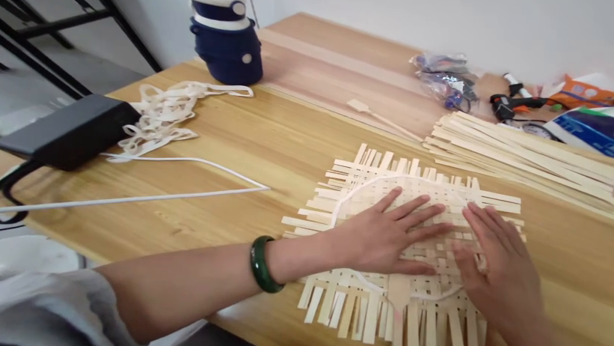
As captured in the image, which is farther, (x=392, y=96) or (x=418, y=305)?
(x=392, y=96)

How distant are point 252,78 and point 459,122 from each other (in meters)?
0.40

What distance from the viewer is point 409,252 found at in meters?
0.29

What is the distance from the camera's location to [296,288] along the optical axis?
27.3cm

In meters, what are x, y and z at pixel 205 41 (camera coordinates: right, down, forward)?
(-0.148, -0.264, 0.383)

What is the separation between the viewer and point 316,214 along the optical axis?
1.040 ft

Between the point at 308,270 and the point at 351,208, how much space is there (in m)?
0.12

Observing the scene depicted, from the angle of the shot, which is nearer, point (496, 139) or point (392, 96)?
point (496, 139)

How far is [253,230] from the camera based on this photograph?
318 millimetres

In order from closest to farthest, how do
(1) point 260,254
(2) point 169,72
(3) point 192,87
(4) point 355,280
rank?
1. (1) point 260,254
2. (4) point 355,280
3. (3) point 192,87
4. (2) point 169,72

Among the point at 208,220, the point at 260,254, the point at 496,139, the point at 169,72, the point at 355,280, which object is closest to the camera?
the point at 260,254

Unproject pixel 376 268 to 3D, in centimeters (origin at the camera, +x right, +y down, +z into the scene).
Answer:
(7.8, 14.0, 25.8)

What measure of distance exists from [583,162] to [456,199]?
26.6cm

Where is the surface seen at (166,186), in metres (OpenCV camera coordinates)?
(-0.186, 0.023, 0.365)

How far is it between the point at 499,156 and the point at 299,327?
0.43 metres

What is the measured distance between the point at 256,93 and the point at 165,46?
110.7 cm

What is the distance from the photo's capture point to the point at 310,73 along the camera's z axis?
1.648 ft

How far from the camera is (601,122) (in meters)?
0.34

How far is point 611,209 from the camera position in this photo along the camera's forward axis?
31.0cm

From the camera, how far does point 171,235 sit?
0.32 m

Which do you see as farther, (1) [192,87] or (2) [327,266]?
(1) [192,87]

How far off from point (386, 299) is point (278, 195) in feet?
0.69

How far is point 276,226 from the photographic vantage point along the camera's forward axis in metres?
0.32
